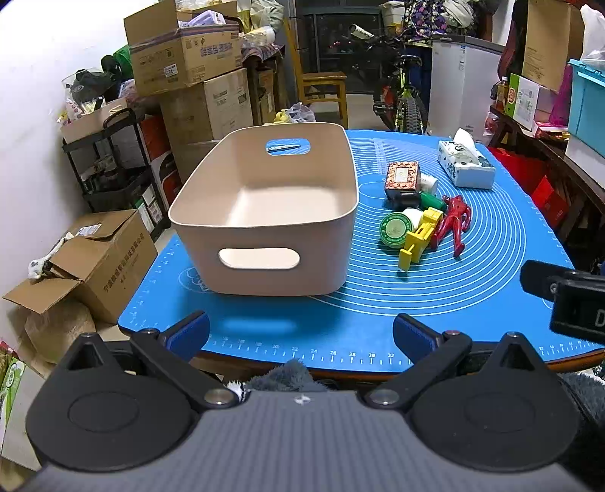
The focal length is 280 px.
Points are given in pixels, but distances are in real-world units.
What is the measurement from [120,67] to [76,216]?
0.708 meters

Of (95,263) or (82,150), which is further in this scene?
(82,150)

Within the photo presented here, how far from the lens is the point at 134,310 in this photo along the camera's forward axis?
322mm

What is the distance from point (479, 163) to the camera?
1.514 feet

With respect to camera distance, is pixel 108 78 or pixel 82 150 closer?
pixel 108 78

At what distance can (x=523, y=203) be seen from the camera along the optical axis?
0.446 m

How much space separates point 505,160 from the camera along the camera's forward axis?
3.205 feet

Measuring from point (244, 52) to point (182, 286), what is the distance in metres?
1.257

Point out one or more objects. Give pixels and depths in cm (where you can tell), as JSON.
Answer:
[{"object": "yellow toy", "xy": [420, 235], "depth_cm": 34.5}, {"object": "blue mat", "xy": [453, 287], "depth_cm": 31.6}, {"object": "patterned box", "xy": [402, 177], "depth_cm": 43.1}, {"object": "green cylinder", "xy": [433, 201]}, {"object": "tissue box", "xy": [467, 164], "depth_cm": 46.5}, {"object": "empty beige bin", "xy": [264, 211], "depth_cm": 46.3}]

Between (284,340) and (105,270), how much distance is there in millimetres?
806

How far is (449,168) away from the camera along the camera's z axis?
0.504 m

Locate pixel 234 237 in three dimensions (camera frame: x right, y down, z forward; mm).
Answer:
(-64, -10, 252)

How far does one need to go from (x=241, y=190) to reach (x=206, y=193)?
137 mm

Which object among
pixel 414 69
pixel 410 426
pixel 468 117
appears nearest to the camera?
pixel 410 426

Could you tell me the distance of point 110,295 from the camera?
792mm

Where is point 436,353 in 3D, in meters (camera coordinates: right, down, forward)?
(0.041, 0.033, 0.077)

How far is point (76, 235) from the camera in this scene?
0.848 metres

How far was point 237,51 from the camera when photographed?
1.041 metres
